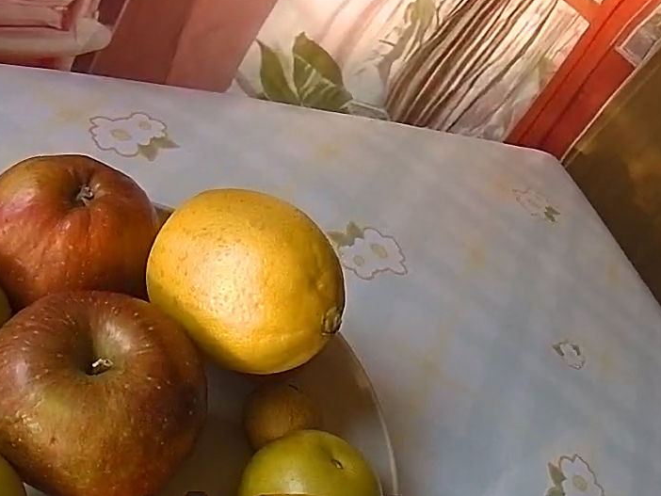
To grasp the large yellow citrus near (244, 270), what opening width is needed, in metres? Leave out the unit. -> 0.060
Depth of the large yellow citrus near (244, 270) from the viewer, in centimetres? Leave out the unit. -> 19.6
